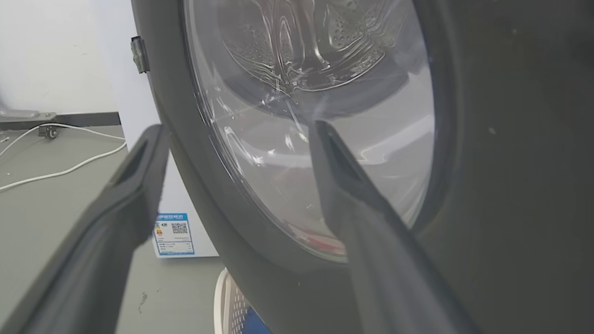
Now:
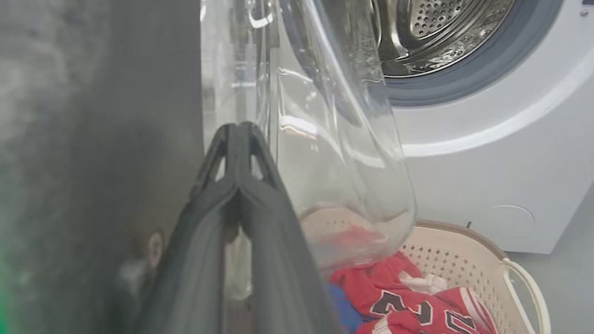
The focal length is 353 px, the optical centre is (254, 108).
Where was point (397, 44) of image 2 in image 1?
[318, 56]
